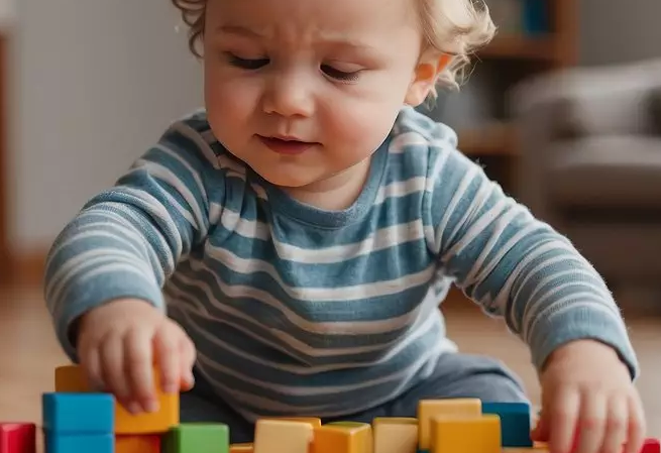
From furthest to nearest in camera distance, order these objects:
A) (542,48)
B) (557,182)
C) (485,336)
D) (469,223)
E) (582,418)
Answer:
1. (542,48)
2. (557,182)
3. (485,336)
4. (469,223)
5. (582,418)

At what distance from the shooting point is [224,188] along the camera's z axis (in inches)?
40.5

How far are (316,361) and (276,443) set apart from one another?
288mm

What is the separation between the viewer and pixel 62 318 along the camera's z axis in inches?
32.6

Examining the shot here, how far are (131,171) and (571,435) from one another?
43 centimetres

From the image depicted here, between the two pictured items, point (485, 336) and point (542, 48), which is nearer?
point (485, 336)

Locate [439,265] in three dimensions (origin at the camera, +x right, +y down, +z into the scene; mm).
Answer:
(92, 33, 1076)

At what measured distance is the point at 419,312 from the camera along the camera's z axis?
110cm

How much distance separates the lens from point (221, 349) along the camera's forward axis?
1.12 meters

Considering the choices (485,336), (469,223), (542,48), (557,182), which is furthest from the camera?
(542,48)

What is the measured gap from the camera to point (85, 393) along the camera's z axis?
0.76m

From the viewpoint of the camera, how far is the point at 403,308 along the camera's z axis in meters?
1.06

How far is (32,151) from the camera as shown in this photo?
520 centimetres

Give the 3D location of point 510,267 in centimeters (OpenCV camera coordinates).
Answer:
(14, 3, 100)

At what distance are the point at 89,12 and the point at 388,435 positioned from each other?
4.64 metres

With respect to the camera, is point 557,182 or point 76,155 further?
point 76,155

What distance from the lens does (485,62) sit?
5.14m

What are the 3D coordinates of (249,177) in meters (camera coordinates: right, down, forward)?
(-0.07, -0.04, 1.04)

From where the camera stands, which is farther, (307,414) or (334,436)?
(307,414)

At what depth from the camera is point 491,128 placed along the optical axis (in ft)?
15.9

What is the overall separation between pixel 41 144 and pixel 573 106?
246 cm

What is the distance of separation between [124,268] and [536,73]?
4.41 m

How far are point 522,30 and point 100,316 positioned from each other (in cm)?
440
